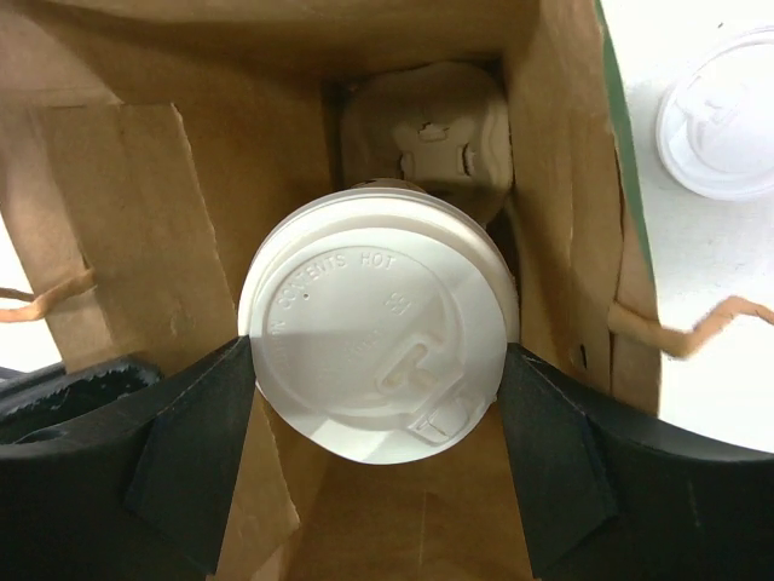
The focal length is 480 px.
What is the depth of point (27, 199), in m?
0.106
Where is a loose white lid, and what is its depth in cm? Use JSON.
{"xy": [726, 114], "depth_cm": 27.5}
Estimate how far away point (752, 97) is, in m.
0.269
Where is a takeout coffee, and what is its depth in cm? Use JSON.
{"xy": [377, 320], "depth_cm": 13.9}
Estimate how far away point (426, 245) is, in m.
0.130
